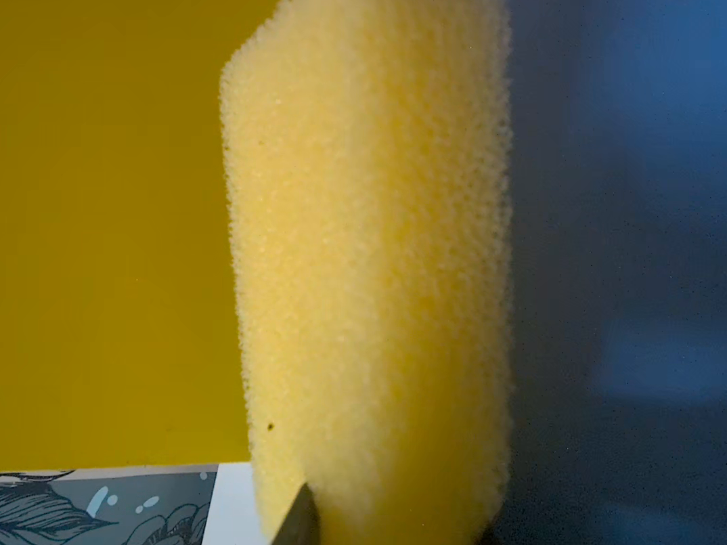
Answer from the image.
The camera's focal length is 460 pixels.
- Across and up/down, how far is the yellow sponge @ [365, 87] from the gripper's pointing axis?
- left by 0.002 meters, then up by 0.075 meters
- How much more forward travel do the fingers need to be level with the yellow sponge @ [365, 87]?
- 0.016 meters
